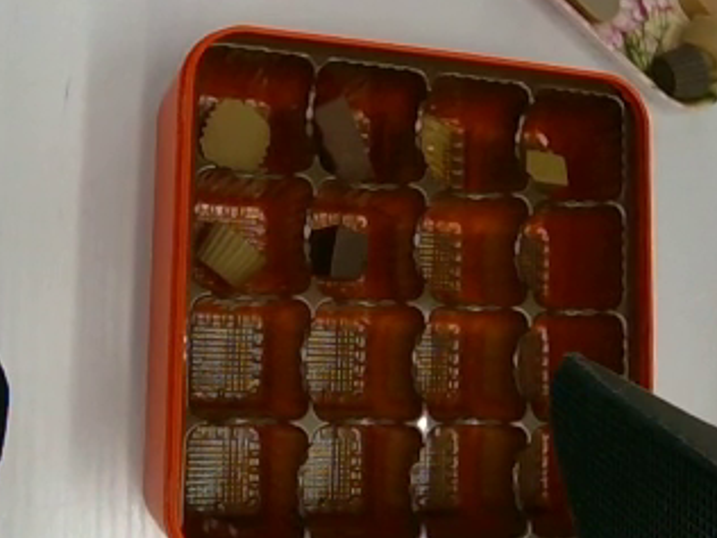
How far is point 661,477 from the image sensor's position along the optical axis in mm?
111

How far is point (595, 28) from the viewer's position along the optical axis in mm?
410

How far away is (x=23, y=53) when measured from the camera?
32.2 cm

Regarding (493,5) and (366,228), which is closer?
(366,228)

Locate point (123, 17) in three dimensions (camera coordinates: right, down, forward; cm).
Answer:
(-9.0, -9.7, 33.6)

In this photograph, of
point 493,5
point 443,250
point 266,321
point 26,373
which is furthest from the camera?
point 493,5

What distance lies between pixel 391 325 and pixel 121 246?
108mm

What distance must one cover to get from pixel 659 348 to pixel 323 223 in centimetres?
17.2

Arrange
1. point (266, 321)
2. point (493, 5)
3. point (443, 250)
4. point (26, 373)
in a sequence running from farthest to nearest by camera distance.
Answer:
point (493, 5) → point (443, 250) → point (266, 321) → point (26, 373)

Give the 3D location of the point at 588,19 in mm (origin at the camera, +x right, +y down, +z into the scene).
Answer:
(101, -110, 400)

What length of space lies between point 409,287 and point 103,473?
5.38 inches

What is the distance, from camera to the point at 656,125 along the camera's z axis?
1.382 ft

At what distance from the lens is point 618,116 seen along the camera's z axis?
0.358 metres

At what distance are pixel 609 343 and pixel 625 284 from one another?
0.078 feet

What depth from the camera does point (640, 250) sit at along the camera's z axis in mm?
348

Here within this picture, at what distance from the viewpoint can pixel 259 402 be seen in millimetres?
332

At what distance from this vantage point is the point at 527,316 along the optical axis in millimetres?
363

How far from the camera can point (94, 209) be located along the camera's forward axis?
1.072 ft

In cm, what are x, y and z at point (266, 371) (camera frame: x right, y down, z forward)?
(-3.5, 3.8, 33.5)

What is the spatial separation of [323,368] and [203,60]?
124 millimetres

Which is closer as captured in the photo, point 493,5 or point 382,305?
point 382,305

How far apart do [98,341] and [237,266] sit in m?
0.059

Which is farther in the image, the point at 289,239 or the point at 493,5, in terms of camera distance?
the point at 493,5
